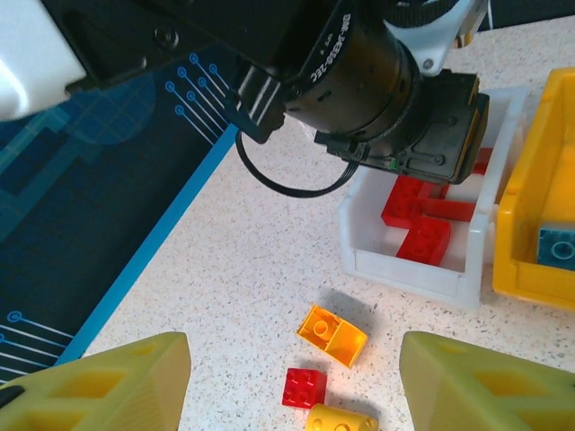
**Question:** What is the fingertip distance to the white bin at 404,265 (inches)? Reply in plain English.
**Answer:** It measures 8.6in.

**Question:** In the image seen by the wrist camera, must the arm shift upward or downward to aim at the red brick at 304,388? Reply in plain English.
**Answer:** The gripper should go down.

**Question:** Test item: indicate whether the red brick at 304,388 is located left or right of the gripper. Reply in plain English.
**Answer:** From what I can see, right.

**Question:** Give the along-axis distance from the fingertip plane to the blue brick at 557,244. [inches] Reply in plain English.
**Answer:** 6.1in from the fingertips.

**Question:** how far left-right is the yellow bin at 526,224 relative to the hand
[inches] Reply in plain English.
**Answer:** 7.0in to the right to line up with the yellow bin at 526,224.

**Question:** How far ahead of your fingertips is the yellow bin at 526,224, counting only the way the gripper faces (inches)? Reply in plain English.
**Answer:** Around 6.6in forward.

**Question:** How far is the orange brick at 332,334 in front of your fingers, counting only the gripper's forward direction (inches)? Reply in plain English.
**Answer:** 6.3in or so.

**Question:** How far left or right should I steer the arm to line up with the blue brick at 557,244 (inches)? Reply in plain English.
**Answer:** 7.7in to the right, more or less.

